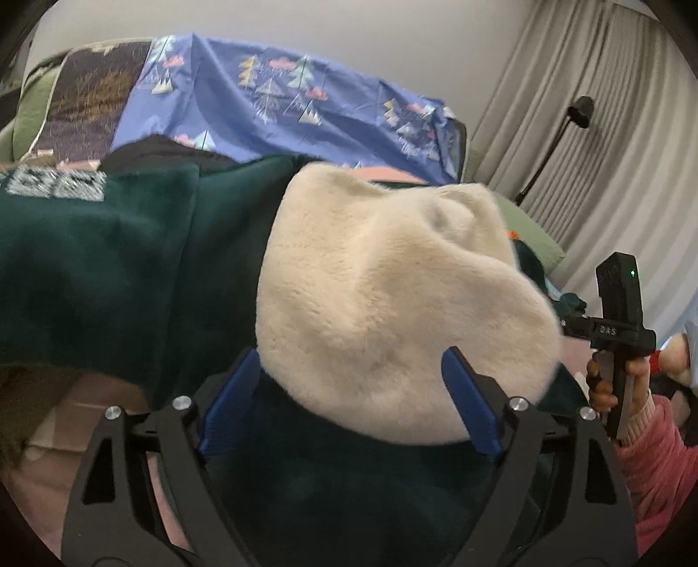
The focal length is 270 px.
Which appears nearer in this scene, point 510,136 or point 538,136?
point 538,136

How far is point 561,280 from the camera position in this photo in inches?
43.44

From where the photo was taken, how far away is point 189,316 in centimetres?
15.2

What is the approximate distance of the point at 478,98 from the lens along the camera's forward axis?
1311 millimetres

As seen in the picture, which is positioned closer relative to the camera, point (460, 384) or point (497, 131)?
point (460, 384)

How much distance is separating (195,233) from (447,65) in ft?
5.413

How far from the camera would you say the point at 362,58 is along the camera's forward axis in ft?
3.139

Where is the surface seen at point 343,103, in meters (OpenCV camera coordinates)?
(-0.034, -0.696, 0.893)

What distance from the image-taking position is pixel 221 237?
19.3 centimetres

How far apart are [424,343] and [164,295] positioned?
15.9 cm

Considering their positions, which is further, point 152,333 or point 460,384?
point 152,333

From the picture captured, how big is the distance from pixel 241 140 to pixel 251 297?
81.4 centimetres

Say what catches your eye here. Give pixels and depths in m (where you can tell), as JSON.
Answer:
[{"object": "floor lamp", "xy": [579, 109]}, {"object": "black garment", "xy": [148, 151], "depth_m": 0.245}, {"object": "pink dotted cover", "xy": [74, 401]}, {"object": "blue tree-print sheet", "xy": [270, 109], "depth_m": 0.785}, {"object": "dark green fleece garment", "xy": [108, 270]}]

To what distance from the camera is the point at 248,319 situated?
0.622ft

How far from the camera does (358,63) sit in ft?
3.179

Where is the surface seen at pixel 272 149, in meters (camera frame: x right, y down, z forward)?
(-0.276, -0.447, 0.814)

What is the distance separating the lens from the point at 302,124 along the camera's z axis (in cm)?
85.4

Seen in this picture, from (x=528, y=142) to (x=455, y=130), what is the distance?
0.491 m
